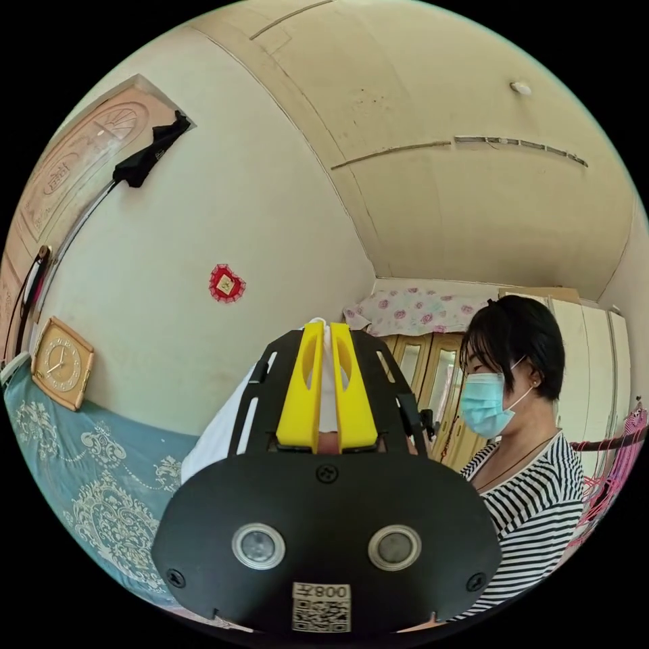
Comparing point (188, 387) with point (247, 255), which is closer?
point (188, 387)

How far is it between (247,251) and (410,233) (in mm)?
2052

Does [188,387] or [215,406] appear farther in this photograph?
[215,406]

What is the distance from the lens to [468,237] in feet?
5.844

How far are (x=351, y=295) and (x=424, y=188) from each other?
1743 millimetres

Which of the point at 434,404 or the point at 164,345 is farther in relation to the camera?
the point at 434,404

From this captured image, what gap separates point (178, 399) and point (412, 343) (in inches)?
94.93

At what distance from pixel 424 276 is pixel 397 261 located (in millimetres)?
524

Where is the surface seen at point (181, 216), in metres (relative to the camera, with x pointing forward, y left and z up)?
(0.910, 0.988, 0.772)

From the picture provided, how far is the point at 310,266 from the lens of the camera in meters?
2.001

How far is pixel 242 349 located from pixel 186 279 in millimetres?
728

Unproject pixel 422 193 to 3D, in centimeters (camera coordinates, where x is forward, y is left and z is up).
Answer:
(159.4, -104.4, 150.0)

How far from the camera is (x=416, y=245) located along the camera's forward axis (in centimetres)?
232.2

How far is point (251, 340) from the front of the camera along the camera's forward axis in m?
1.580

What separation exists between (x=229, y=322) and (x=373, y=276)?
2672 mm

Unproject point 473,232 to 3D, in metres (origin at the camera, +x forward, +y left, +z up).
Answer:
(1.687, -1.757, 1.177)

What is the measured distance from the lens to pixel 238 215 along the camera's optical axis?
1247 mm

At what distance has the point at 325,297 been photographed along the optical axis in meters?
2.305

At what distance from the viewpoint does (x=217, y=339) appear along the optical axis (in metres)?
1.323

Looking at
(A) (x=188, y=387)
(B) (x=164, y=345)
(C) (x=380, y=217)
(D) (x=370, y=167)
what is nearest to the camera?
(B) (x=164, y=345)

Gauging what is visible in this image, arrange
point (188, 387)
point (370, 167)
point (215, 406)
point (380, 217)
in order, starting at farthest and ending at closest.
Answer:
point (380, 217) > point (370, 167) > point (215, 406) > point (188, 387)

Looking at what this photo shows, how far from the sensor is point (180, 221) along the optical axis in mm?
914

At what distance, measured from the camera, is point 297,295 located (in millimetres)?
1924
